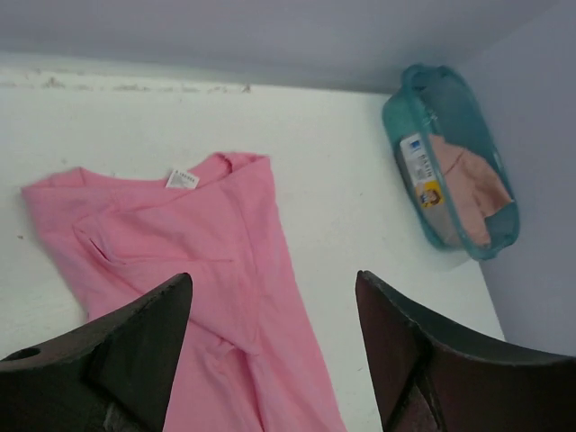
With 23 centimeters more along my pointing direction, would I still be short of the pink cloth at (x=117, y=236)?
no
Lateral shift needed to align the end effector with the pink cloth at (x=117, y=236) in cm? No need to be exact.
left by 16 centimeters
